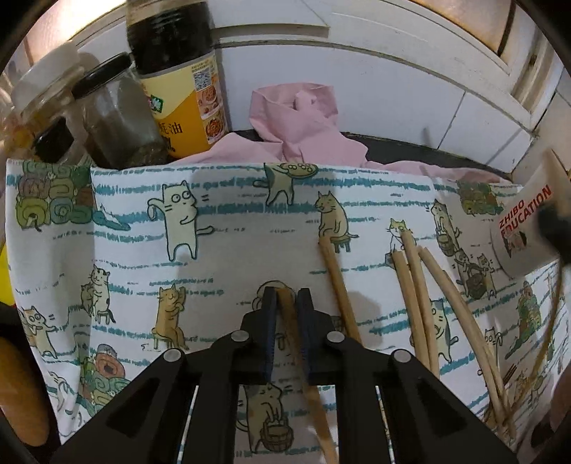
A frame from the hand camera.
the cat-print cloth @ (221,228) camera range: 14 centimeters.
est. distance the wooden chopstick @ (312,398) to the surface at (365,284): 8 centimeters.
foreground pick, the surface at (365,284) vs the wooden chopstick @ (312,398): The wooden chopstick @ (312,398).
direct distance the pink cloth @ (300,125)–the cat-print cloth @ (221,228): 10 centimeters.
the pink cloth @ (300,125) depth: 15 centimeters.
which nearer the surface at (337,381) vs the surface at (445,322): The surface at (337,381).
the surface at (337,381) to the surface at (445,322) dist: 11 centimeters.
